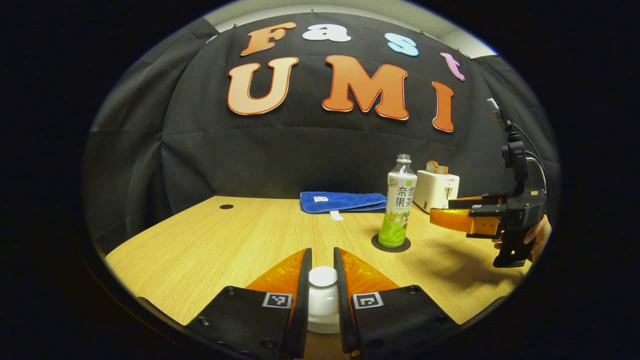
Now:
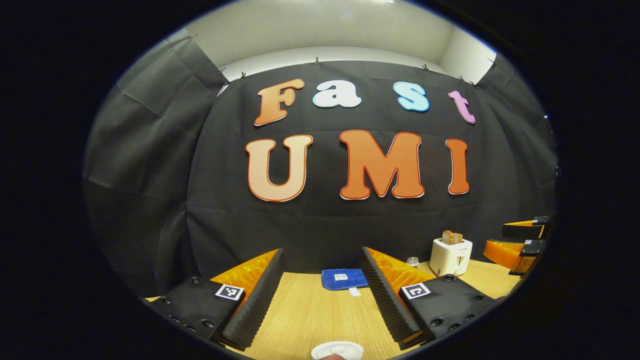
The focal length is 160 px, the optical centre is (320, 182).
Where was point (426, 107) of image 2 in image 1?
[415, 54]
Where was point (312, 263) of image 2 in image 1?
[289, 188]
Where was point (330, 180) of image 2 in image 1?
[312, 94]
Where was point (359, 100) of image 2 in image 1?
[349, 38]
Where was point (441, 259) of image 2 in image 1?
[427, 190]
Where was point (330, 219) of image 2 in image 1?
[310, 133]
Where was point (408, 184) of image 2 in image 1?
[392, 105]
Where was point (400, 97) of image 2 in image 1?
[390, 42]
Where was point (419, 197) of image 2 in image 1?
[403, 120]
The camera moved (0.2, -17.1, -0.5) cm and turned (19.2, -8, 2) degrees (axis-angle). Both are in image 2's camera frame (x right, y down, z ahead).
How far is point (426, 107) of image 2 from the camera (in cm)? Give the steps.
Same point in image 1: (415, 54)
Lens distortion: too large to triangulate
Estimated depth ≈ 59.8 cm
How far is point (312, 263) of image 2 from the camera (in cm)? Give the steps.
Same point in image 1: (289, 188)
Lens distortion: too large to triangulate
Estimated depth ≈ 60.7 cm
